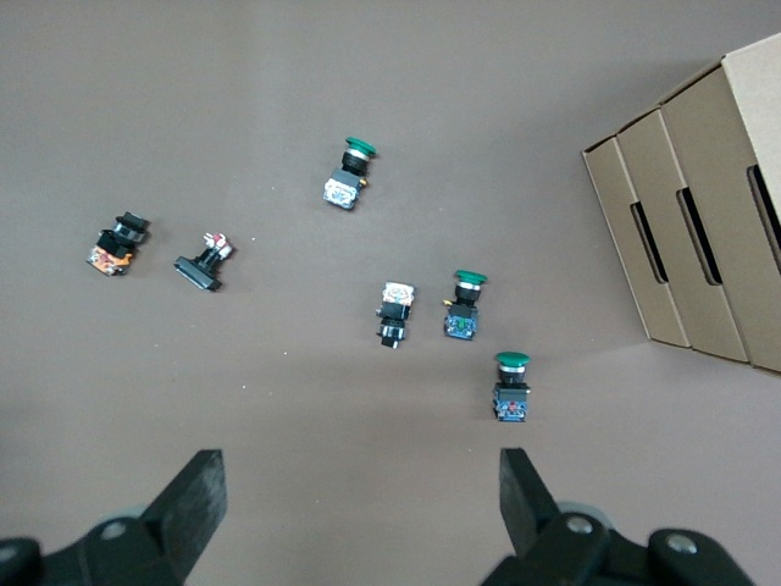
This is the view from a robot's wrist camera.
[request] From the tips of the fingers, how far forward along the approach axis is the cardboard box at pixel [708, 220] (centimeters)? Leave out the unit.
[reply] 22.9
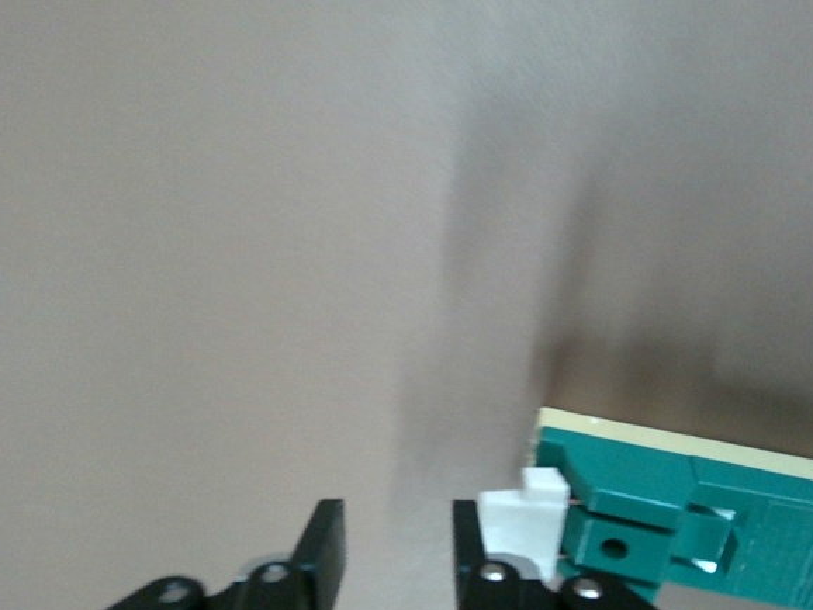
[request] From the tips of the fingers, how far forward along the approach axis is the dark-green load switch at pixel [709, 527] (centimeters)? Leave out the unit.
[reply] 0.7
